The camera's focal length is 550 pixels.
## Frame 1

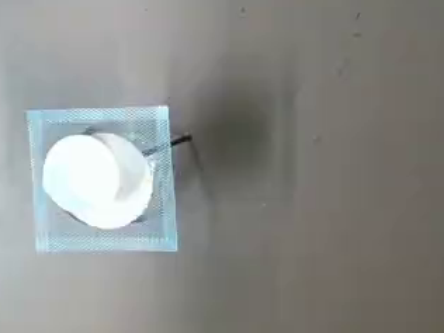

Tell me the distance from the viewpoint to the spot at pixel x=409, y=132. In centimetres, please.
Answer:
56.3 centimetres
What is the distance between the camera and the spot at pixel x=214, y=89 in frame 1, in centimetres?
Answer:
58.4 centimetres
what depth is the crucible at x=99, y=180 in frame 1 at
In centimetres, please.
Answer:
45.7 centimetres
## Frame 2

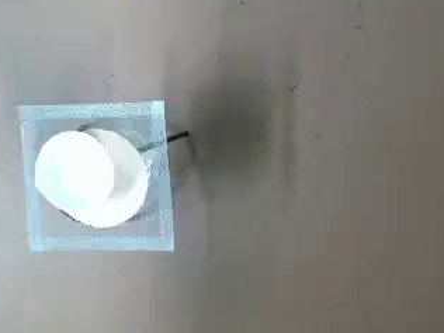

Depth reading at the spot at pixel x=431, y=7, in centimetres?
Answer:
53.1 centimetres
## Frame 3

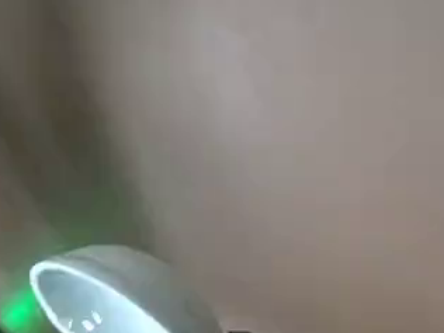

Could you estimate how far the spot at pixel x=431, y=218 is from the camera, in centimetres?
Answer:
34.0 centimetres
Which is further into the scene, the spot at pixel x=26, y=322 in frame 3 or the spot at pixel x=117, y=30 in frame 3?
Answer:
the spot at pixel x=26, y=322 in frame 3
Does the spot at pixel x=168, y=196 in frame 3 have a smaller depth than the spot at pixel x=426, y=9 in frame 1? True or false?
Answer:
true
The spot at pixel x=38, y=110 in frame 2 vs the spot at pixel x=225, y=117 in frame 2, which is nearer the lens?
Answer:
the spot at pixel x=38, y=110 in frame 2
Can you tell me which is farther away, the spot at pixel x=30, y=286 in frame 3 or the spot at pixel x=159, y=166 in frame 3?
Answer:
the spot at pixel x=30, y=286 in frame 3
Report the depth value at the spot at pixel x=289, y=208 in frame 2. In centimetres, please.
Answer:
57.7 centimetres
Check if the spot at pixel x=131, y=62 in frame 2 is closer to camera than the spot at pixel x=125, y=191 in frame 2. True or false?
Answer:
false
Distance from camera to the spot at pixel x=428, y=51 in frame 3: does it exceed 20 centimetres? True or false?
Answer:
true
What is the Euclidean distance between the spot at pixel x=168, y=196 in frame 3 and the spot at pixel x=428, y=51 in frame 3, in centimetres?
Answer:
24.5 centimetres
